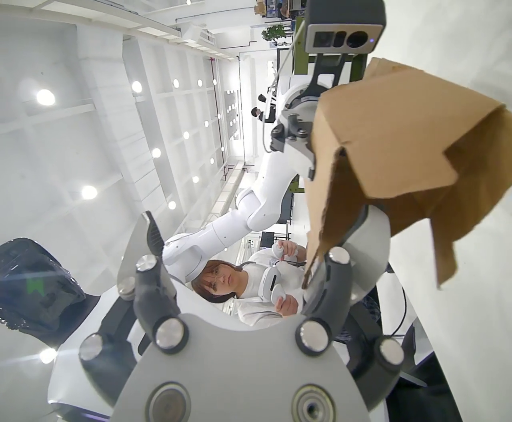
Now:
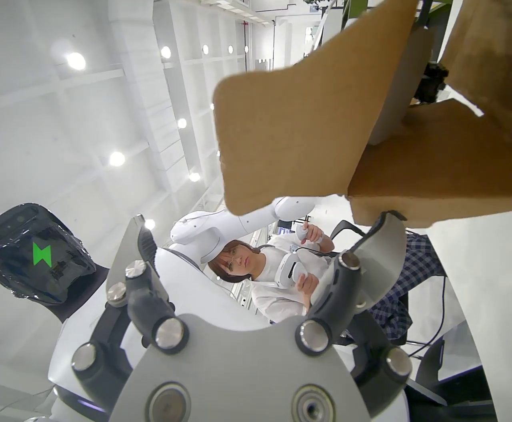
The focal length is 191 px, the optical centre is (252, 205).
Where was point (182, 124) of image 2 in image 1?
[156, 153]
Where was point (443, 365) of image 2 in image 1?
[416, 349]
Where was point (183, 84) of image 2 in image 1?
[156, 115]
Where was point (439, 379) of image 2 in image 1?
[416, 363]
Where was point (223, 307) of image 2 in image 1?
[209, 315]
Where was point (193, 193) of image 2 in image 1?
[171, 220]
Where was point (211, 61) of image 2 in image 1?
[182, 94]
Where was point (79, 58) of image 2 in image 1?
[48, 95]
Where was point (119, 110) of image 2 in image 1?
[90, 143]
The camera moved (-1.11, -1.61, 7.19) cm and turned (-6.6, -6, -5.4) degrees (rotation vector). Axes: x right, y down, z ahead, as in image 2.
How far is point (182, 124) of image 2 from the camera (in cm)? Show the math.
Match in image 1: (156, 153)
Lens distortion: small
With the camera's turn undone = (156, 153) rotated by (6.6, 6, 5.4) degrees = (183, 123)
Parallax in x = 183 - 182 = 1 px, too small to triangulate
Estimated depth: about 479.3 cm
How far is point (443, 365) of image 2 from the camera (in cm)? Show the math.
Match in image 1: (416, 349)
Lens distortion: too large to triangulate
Estimated depth: about 48.1 cm
